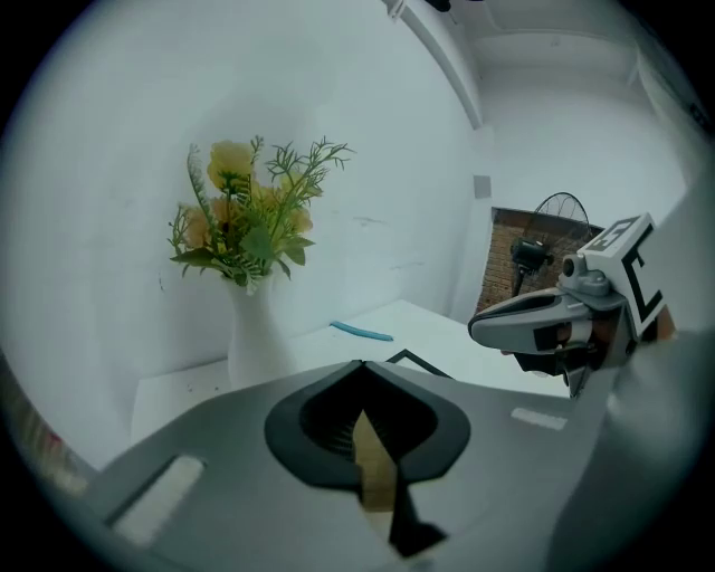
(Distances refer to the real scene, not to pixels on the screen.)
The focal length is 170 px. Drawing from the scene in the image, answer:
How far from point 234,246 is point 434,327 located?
0.496m

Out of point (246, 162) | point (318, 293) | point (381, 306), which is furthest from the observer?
point (381, 306)

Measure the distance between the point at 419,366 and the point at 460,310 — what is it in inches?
54.24

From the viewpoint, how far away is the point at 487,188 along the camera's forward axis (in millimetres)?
1087

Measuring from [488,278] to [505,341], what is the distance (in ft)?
5.559

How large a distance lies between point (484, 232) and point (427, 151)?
1116 mm

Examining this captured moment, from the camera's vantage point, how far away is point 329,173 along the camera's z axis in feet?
1.029

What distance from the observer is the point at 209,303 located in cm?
22.8

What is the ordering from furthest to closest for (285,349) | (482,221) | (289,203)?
(482,221) → (285,349) → (289,203)

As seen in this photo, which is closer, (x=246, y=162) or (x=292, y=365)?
(x=246, y=162)

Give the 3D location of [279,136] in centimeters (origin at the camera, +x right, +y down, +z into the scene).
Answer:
(-13.9, -26.2, 22.4)

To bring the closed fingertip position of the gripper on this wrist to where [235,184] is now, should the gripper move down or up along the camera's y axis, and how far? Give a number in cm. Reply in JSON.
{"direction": "up", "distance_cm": 13.3}

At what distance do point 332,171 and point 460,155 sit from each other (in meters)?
1.017

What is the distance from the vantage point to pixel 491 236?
4.222 ft

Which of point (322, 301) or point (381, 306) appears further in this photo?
point (381, 306)

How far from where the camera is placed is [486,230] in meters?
1.263

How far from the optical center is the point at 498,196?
42.46 inches

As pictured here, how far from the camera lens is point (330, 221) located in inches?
13.84

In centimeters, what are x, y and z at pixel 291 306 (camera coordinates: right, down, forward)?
(-14.3, 4.6, 34.1)

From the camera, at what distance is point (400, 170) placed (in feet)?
1.515

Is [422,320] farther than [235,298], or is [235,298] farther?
[422,320]

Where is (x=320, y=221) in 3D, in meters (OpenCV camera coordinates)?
(-0.080, -0.133, 0.335)

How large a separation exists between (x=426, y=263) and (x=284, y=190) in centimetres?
71.5

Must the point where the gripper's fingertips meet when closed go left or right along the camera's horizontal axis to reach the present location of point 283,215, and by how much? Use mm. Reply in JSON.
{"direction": "left", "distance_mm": 76}

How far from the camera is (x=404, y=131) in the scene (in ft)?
1.398

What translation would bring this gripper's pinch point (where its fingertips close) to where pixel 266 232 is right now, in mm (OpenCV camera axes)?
(-83, -96, 14)

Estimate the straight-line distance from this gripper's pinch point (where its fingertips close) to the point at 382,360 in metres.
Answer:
0.243
